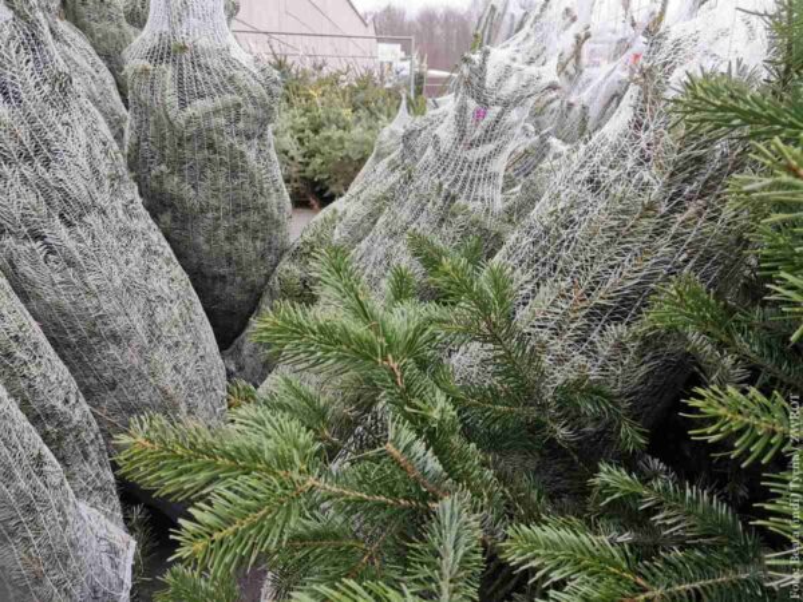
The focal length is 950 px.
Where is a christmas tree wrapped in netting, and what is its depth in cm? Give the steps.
Position in the image: (426, 175)
Endpoints: (230, 363), (544, 55)
Size in pixels = √((544 - 230)² + (363 - 55)²) = 440 px
True size ≈ 120.0 cm
Distance from the camera = focal length × true size / size in pixels = 950 × 120.0 / 440 = 259.1 cm
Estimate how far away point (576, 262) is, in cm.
172.3
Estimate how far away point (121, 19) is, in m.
3.942
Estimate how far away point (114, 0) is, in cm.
393.7
